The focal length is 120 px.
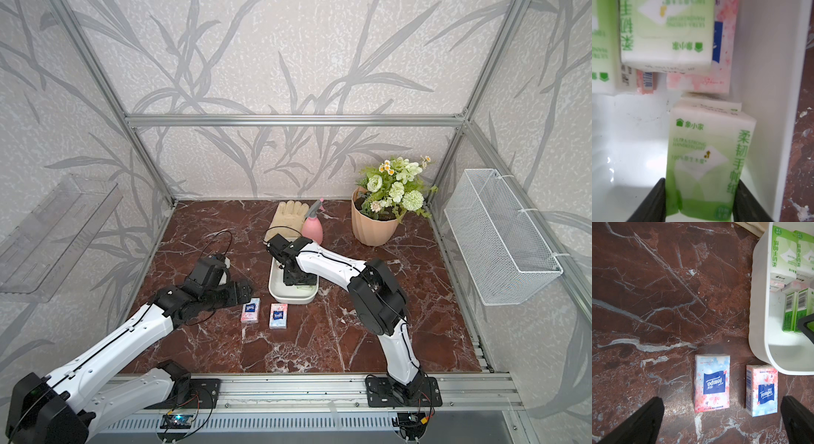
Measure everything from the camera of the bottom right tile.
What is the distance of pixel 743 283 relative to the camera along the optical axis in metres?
0.23

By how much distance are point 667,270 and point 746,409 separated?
0.25 m

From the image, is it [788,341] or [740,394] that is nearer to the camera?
[740,394]

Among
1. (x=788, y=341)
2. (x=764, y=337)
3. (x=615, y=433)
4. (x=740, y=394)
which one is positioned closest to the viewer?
(x=615, y=433)

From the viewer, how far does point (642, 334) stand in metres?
0.19

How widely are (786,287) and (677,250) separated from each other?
20.8 cm

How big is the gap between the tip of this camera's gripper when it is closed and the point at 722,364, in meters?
0.09

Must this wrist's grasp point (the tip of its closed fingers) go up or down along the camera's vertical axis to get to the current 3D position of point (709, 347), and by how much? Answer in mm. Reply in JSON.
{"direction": "up", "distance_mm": 28}

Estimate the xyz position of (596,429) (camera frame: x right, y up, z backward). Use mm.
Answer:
(-131, -112, -178)

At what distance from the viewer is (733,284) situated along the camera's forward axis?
0.22 m

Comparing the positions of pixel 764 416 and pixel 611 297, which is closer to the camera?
pixel 611 297

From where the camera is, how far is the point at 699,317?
0.21m

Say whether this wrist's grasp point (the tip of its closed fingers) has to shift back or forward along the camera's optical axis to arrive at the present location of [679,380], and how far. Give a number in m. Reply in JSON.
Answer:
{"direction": "forward", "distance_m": 0.104}

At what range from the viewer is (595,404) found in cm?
17.9

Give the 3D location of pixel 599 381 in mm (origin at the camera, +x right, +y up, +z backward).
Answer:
(-129, -57, -181)

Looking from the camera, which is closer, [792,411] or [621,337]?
[792,411]

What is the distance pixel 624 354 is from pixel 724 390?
0.478 feet

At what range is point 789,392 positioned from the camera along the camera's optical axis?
9.31 inches

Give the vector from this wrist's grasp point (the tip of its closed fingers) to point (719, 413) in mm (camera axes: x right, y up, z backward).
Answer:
(14, -77, -114)

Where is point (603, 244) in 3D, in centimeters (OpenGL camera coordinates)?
(-13.0, 11.1, -18.8)

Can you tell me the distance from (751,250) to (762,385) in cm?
23.6

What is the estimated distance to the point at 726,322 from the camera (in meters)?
0.22

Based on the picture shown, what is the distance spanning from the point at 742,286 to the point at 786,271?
0.08 metres

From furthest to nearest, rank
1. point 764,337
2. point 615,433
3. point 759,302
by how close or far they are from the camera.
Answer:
point 759,302 → point 764,337 → point 615,433

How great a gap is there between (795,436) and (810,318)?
16.4 cm

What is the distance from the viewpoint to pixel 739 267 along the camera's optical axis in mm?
226

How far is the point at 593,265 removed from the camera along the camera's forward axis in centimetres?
18.5
